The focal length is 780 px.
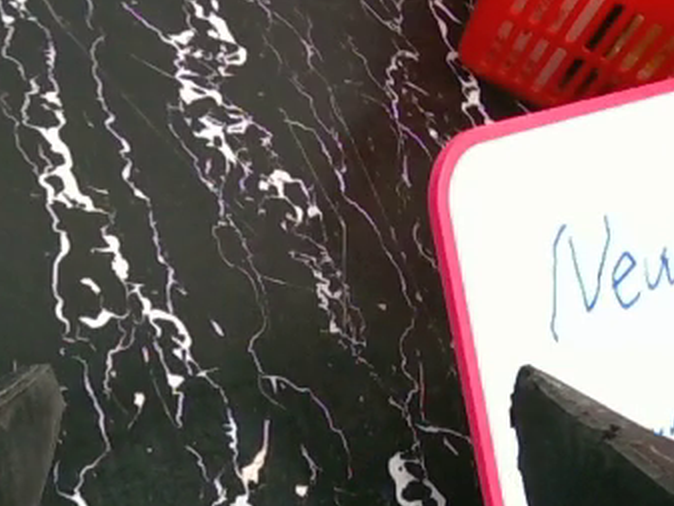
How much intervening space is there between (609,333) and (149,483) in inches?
8.34

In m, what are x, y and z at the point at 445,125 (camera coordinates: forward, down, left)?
(0.574, -0.092, -0.077)

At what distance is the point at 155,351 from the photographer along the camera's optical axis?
0.388 m

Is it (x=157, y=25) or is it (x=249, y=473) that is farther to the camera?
(x=157, y=25)

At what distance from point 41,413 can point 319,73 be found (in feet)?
1.479

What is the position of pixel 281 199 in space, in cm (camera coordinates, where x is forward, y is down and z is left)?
(47.7, -3.3, 3.5)

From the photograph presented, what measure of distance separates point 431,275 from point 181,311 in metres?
0.161

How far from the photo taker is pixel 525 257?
0.979 ft

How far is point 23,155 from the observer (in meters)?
0.427

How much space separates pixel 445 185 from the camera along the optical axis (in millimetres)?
278

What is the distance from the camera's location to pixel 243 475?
1.210ft

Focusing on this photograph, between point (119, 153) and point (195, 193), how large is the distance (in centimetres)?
5.0

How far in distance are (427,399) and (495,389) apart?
146mm

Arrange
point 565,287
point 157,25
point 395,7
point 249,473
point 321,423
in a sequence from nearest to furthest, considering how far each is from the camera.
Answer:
1. point 565,287
2. point 249,473
3. point 321,423
4. point 157,25
5. point 395,7

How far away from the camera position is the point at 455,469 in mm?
413

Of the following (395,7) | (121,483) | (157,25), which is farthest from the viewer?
(395,7)

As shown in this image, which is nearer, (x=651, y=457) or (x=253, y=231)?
(x=651, y=457)

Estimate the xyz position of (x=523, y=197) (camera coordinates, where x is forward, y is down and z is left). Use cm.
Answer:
(29.7, -2.1, -6.9)

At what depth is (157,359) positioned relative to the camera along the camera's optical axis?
0.387m

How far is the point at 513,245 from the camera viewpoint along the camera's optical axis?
0.295 metres

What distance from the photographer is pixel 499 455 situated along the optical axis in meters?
0.291

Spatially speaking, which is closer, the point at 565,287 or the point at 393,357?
the point at 565,287

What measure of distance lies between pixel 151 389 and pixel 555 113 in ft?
0.733
